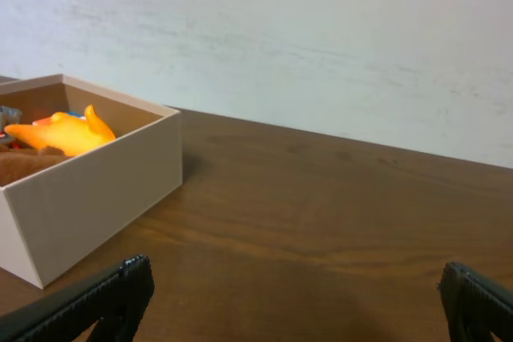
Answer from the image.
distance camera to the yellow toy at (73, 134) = 0.338 m
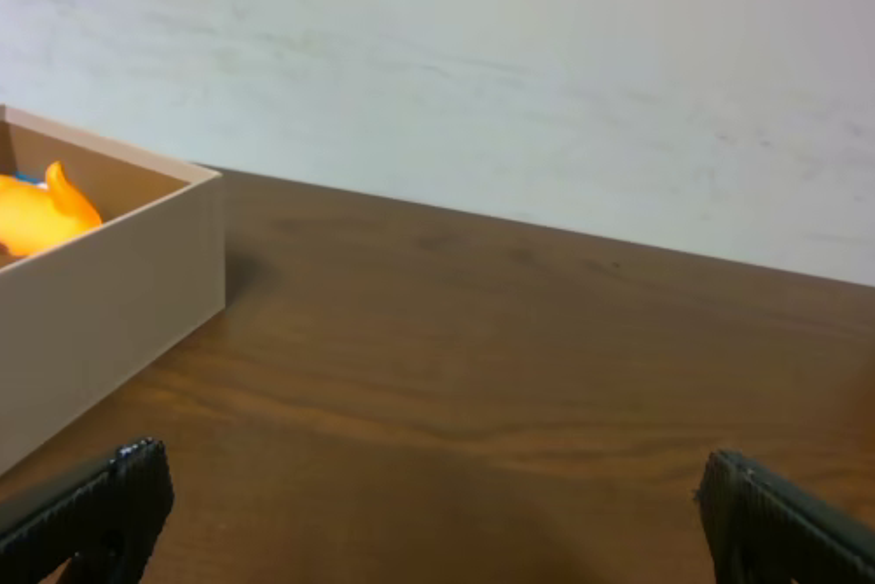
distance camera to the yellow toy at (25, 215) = 0.339 m
